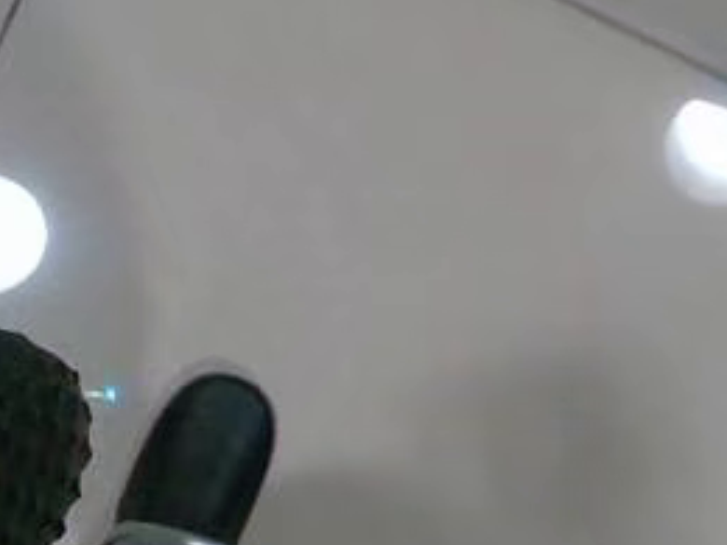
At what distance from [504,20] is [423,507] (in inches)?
10.43

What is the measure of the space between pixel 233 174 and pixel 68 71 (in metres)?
0.100

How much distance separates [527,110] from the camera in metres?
0.610

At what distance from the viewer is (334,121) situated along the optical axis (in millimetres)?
596

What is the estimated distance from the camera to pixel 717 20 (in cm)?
62.6

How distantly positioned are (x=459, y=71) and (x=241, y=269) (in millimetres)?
158

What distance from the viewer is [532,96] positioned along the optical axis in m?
0.610

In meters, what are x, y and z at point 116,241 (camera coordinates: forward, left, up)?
(0.584, 0.129, 0.016)

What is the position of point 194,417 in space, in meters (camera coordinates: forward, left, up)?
(0.577, 0.087, -0.075)

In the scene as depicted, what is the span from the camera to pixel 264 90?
1.942ft

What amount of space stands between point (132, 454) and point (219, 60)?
21.0cm

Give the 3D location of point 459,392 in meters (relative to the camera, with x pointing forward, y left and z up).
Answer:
(0.604, -0.051, -0.065)

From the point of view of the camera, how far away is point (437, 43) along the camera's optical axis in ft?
1.979

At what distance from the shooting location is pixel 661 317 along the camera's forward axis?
619 millimetres

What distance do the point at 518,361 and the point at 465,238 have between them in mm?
72

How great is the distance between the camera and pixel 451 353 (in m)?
0.603

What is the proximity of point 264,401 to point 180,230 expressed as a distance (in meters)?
0.099

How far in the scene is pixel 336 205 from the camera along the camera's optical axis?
596mm
